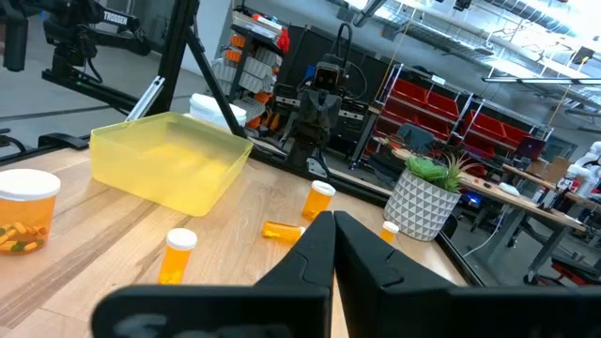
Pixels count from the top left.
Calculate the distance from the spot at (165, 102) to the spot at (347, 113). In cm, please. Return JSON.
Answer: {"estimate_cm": 43.4}
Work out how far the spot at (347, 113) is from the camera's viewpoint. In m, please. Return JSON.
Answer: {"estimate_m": 0.586}
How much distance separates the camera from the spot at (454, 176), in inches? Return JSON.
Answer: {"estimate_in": 25.7}
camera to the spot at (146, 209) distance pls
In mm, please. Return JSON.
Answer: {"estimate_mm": 401}
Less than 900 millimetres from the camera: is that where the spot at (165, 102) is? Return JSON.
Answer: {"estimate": true}
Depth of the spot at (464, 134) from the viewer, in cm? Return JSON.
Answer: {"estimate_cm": 410.3}
